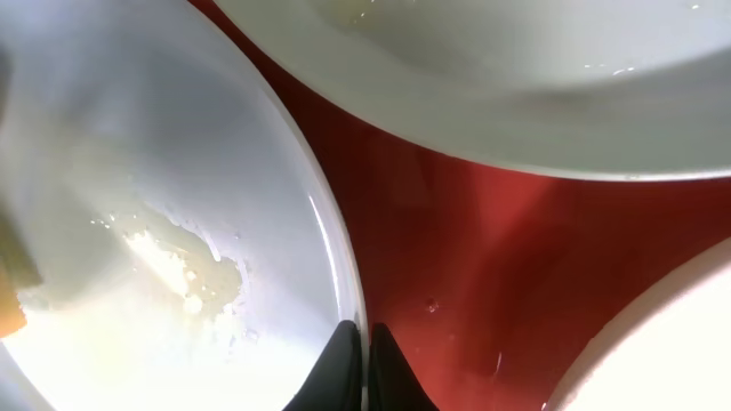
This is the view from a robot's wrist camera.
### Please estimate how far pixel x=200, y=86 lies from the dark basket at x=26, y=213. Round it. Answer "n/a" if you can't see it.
n/a

### Locate the pale blue plate with one point. Answer "n/a" if you can't see it.
x=137, y=148

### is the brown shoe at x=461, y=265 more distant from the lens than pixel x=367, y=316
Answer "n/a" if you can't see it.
n/a

### Give a pixel on a mint plate, and its distance along the optical axis in inches. Answer "n/a" if you can't see it.
x=515, y=79, 3 inches

